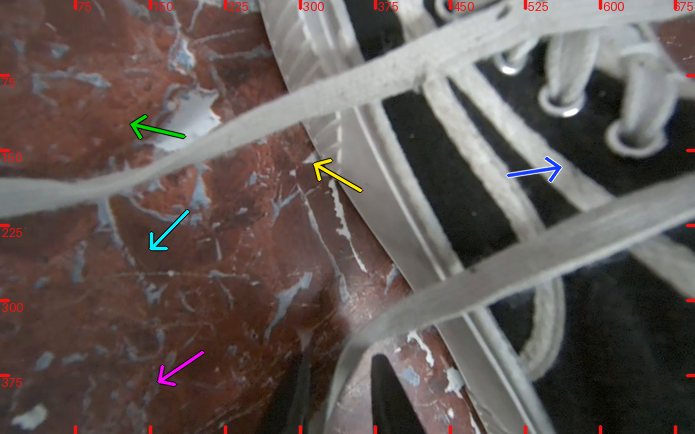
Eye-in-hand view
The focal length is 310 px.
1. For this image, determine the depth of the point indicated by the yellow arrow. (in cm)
10.0 cm
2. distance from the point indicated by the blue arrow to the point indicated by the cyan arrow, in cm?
10.0 cm
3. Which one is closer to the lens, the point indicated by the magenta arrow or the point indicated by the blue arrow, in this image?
the point indicated by the blue arrow
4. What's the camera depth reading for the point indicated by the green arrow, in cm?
8.1 cm
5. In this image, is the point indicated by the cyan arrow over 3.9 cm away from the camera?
yes
